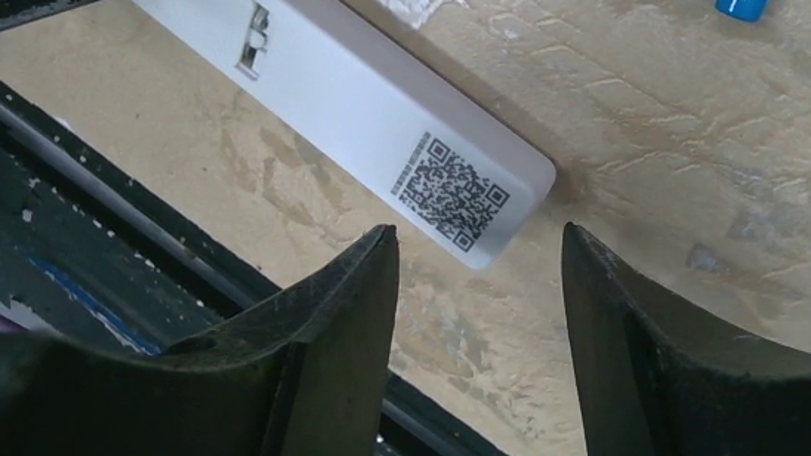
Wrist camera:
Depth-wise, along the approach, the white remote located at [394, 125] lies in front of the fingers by 0.027 m.
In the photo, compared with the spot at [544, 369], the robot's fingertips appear higher.
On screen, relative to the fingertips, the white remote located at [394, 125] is higher.
